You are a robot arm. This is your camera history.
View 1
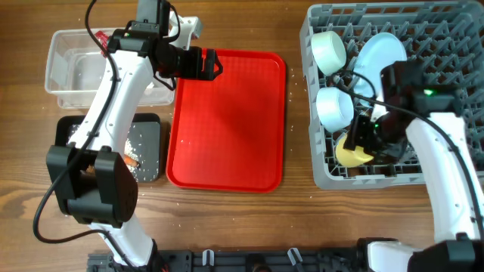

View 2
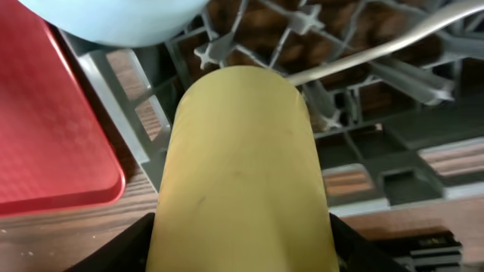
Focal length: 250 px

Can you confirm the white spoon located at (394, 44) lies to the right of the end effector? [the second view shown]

Yep

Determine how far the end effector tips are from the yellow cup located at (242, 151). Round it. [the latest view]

3 centimeters

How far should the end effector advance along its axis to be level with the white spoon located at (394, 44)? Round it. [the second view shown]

9 centimeters

